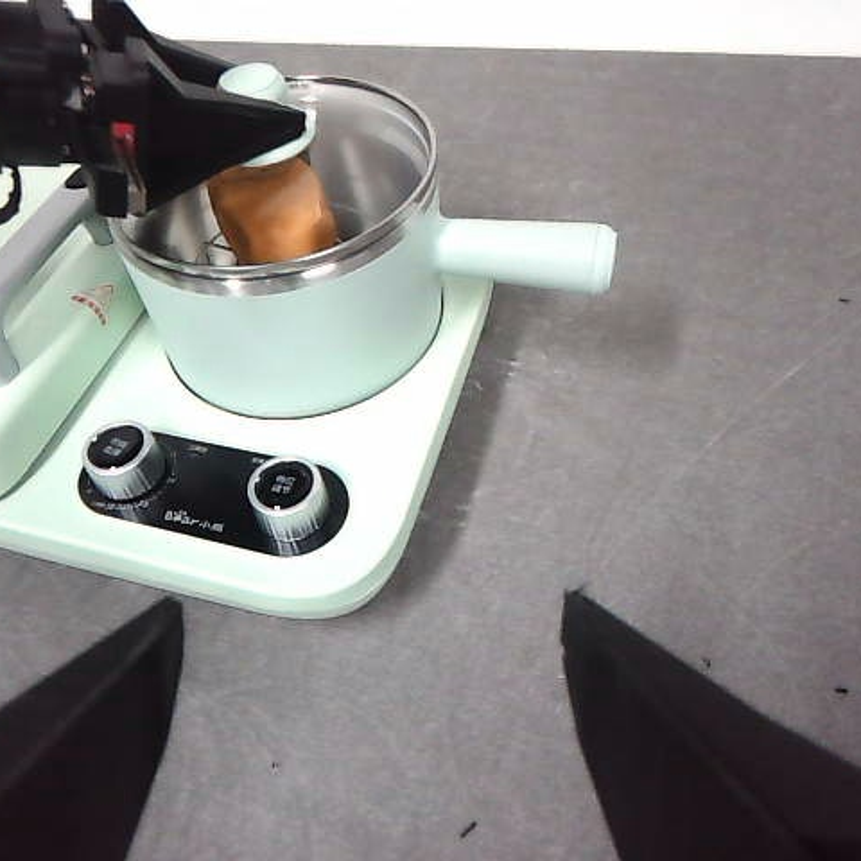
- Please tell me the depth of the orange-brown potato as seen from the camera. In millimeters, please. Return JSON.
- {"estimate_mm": 375}
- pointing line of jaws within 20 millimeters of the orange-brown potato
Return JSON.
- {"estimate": false}
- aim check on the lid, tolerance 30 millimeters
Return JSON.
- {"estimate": false}
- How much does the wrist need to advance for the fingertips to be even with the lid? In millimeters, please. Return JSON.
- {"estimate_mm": 335}
